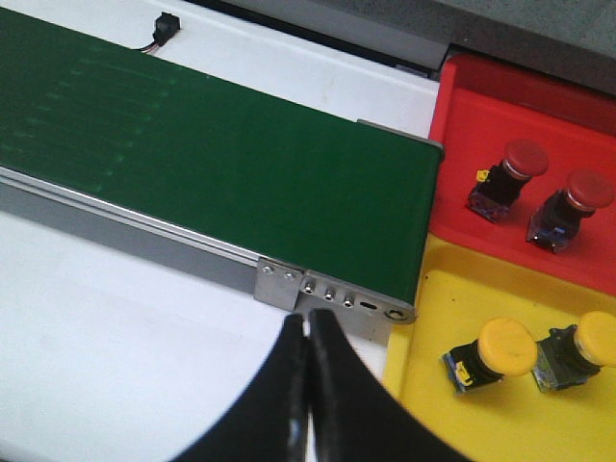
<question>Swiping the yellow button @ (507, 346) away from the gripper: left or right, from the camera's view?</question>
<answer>right</answer>
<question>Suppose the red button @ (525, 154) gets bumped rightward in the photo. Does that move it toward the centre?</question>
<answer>no</answer>
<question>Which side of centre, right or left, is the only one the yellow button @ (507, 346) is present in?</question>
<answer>right</answer>
